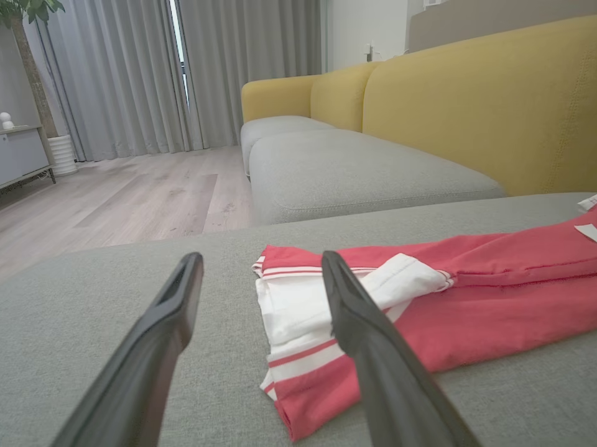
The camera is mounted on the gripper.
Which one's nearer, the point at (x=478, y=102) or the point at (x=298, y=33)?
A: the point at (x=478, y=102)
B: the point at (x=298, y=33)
A
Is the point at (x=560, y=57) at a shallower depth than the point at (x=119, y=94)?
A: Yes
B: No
A
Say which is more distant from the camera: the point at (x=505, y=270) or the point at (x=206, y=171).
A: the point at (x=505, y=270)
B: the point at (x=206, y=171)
B
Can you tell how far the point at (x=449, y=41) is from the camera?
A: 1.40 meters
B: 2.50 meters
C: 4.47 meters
A
